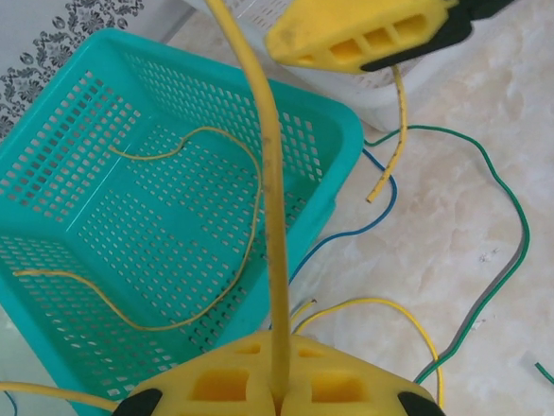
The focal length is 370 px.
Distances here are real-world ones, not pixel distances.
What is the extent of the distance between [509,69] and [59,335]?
0.433 metres

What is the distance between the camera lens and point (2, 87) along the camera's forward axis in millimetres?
457

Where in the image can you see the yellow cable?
[269,223]

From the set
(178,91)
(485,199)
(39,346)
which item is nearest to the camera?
(39,346)

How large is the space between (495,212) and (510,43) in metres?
0.167

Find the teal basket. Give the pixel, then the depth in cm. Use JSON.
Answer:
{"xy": [216, 76], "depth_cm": 30.8}

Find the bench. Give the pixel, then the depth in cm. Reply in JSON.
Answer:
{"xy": [548, 128], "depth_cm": 29.7}

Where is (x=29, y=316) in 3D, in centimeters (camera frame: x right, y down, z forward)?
(-18.9, 8.3, 28.0)

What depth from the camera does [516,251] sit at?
0.272 m

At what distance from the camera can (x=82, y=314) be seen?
0.317m

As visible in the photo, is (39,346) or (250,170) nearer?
(39,346)

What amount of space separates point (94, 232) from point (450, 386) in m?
0.393

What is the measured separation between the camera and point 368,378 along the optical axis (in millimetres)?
68

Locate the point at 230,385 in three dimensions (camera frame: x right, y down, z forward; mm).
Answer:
(-9, 35, 72)

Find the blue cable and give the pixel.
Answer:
(393,198)

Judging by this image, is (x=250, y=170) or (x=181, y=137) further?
(x=181, y=137)

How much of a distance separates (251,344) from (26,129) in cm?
41.8

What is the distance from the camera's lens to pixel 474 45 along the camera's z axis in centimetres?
34.0

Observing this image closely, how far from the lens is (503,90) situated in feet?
1.059

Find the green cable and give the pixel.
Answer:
(526, 233)

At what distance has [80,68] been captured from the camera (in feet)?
1.329

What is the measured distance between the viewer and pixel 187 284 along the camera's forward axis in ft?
1.180
